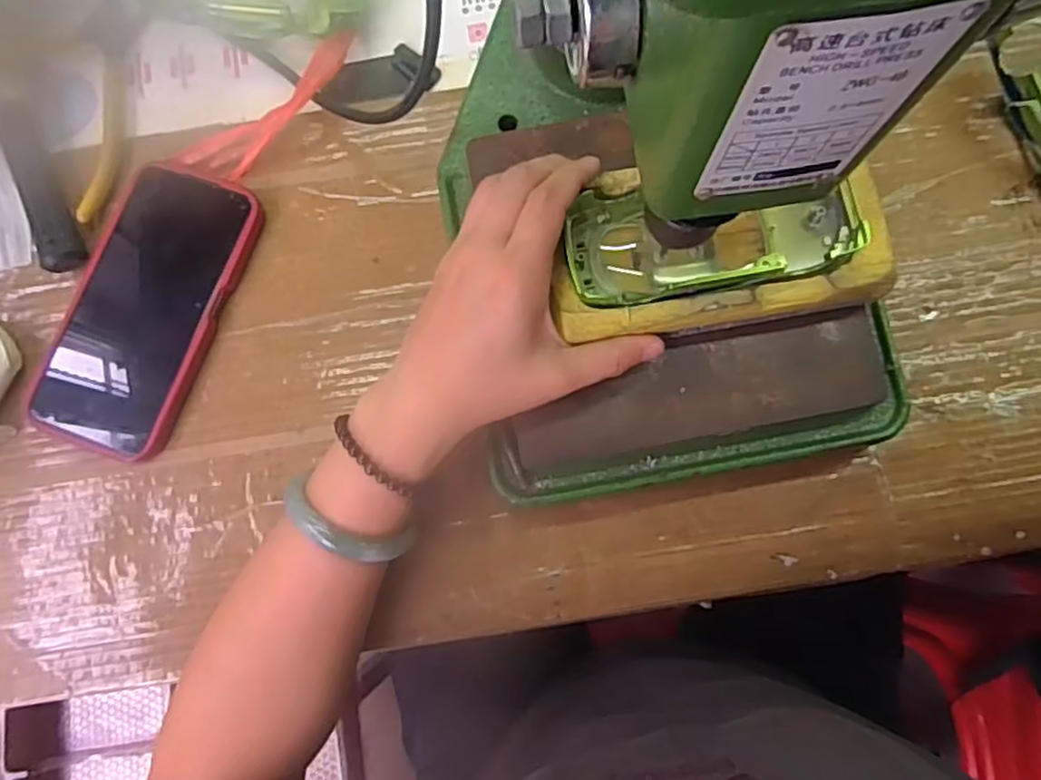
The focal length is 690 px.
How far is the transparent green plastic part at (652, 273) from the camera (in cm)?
32.5
